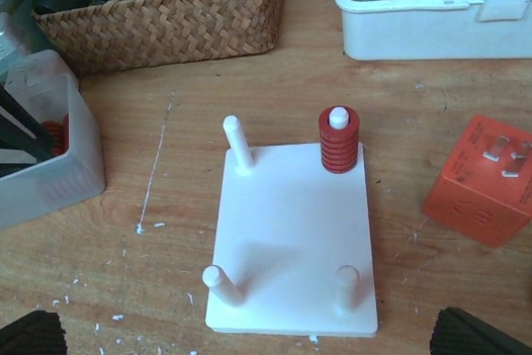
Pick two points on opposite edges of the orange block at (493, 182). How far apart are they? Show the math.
Actual size ≈ 8.1 cm
Edge pixels: (467, 236), (519, 130)
Size in the image = √((519 - 467)² + (236 - 130)²) = 118 px
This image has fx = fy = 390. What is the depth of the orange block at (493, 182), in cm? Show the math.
Distance from the camera = focal length × actual size / size in the image = 390 × 8.1 / 118 = 26.8 cm
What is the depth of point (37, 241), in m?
0.37
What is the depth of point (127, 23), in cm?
40.8
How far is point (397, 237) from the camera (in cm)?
30.3
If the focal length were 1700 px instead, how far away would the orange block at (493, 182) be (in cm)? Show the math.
Distance from the camera = focal length × actual size / size in the image = 1700 × 8.1 / 118 = 116.7 cm
